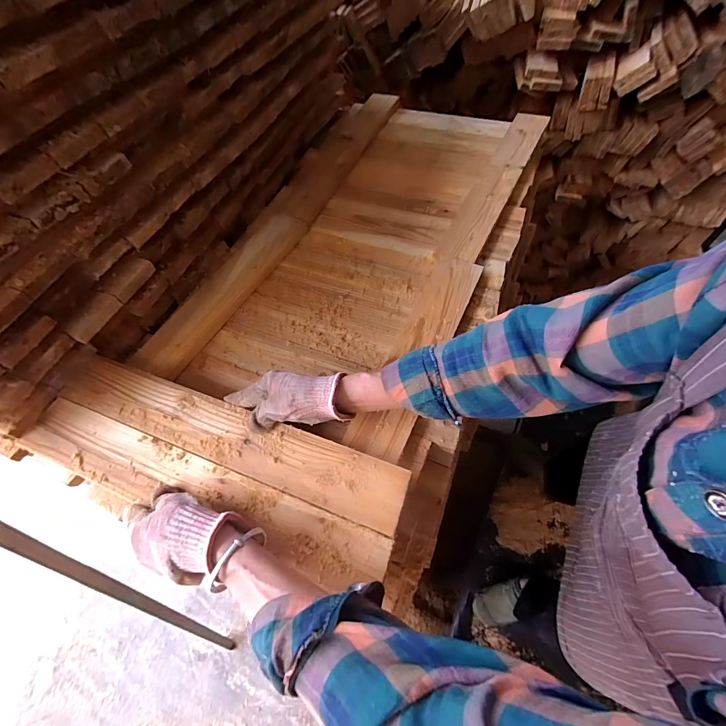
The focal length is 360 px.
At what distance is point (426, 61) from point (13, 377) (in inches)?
46.68

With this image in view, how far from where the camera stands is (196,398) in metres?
0.471

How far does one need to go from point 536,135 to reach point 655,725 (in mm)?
938

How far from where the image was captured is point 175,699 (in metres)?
1.521

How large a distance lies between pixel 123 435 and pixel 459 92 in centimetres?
125.3

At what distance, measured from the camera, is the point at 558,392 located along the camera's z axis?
1.040 feet

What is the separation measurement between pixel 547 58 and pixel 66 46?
100.9 centimetres

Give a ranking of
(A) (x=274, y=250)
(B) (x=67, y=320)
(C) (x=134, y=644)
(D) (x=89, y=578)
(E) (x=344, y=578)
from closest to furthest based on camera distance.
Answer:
(E) (x=344, y=578), (B) (x=67, y=320), (A) (x=274, y=250), (D) (x=89, y=578), (C) (x=134, y=644)

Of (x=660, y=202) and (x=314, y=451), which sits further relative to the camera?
(x=660, y=202)

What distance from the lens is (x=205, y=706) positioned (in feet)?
4.920

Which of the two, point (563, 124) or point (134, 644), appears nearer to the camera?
point (563, 124)

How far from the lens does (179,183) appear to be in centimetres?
57.4

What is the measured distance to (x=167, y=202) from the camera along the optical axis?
0.555m

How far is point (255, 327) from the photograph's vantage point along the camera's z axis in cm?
58.4

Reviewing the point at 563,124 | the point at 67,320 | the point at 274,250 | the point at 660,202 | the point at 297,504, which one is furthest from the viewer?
the point at 660,202

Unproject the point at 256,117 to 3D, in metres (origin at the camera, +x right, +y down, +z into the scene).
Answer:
(-0.200, -0.463, 0.677)

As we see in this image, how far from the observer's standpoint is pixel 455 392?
36.3 cm

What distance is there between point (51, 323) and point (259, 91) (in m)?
0.553

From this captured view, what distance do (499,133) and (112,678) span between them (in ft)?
8.124

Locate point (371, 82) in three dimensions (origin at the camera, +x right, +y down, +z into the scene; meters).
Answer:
(0.027, -0.863, 1.104)

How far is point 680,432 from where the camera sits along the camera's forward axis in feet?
0.758

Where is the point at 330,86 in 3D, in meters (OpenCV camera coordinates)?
(-0.082, -0.696, 0.905)
